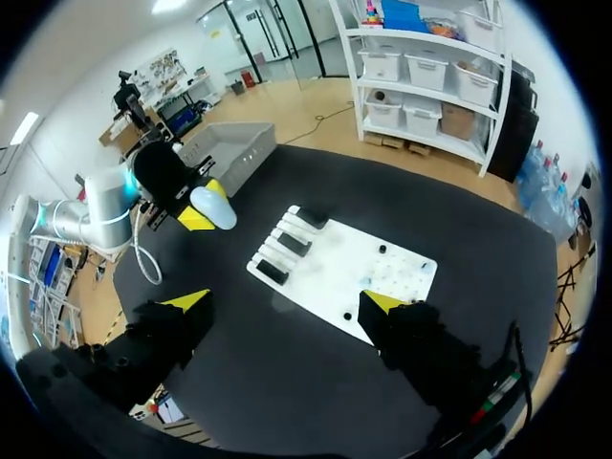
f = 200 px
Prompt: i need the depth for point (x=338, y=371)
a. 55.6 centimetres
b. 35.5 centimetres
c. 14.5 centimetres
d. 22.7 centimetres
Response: d

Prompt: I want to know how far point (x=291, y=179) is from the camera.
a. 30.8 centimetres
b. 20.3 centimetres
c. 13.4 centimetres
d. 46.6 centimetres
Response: d

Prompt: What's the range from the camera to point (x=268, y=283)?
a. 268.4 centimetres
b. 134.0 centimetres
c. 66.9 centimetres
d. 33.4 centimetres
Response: d

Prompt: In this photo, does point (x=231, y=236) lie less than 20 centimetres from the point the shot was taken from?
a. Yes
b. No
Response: b

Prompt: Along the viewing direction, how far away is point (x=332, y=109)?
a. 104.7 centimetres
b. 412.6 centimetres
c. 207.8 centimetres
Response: c

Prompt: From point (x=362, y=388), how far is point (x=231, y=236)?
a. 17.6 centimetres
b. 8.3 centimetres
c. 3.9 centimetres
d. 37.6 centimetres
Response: d

